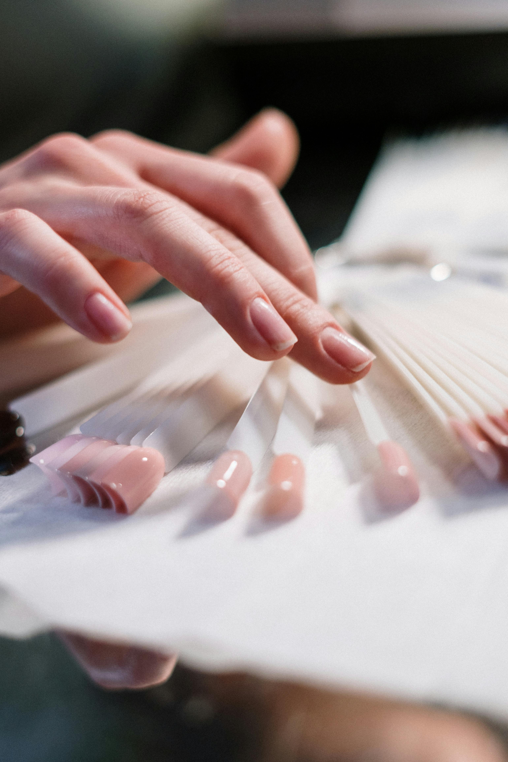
1. What's the camera depth reading for the glossy pink nail near <228, 483>?
A: 31 centimeters
B: 20 centimeters
C: 75 centimeters
D: 48 centimeters
B
2. Roughly how far is point <452, 544> from point <147, 596> in the actual scene?
A: 7 centimeters
B: 15 centimeters
C: 10 centimeters
D: 5 centimeters
A
3. Say whether point <259, 562> is located less than 9 centimeters from the camera that shot this.
A: No
B: Yes
A
4. Tell me the distance from the viewpoint to point <452, 544>.
A: 5 centimeters
B: 9 centimeters
C: 18 centimeters
D: 34 centimeters
C
5. what is distance between the glossy pink nail near <228, 483> and point <354, 484>
A: 1 centimeter
B: 2 centimeters
C: 5 centimeters
D: 3 centimeters
D
6. What's the distance to point <147, 596> from the camera position?
A: 18 centimeters
B: 28 centimeters
A
